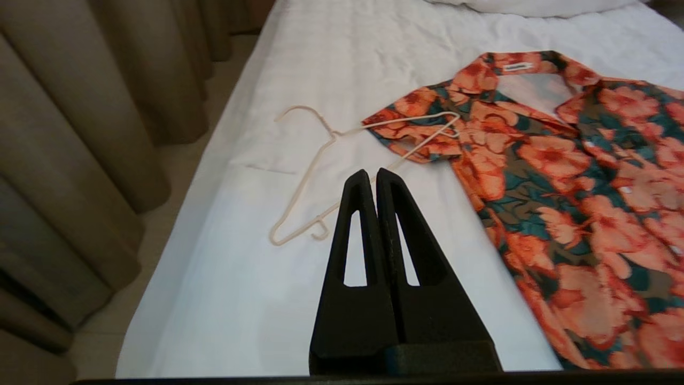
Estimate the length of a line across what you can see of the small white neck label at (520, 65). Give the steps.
Physical size ≈ 6.4 cm
Endpoints: (502, 68), (533, 64)
Apparent size = √((533 - 502)² + (68 - 64)²) = 31 px
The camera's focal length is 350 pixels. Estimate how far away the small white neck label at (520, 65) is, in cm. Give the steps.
Distance from the camera = focal length · physical size / apparent size = 350 · 6.4 / 31 = 72.3 cm
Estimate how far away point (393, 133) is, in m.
0.57
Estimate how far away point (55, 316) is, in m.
0.69
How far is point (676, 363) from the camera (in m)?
0.34
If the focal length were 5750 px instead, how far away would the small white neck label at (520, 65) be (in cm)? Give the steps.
Distance from the camera = focal length · physical size / apparent size = 5750 · 6.4 / 31 = 1187.1 cm
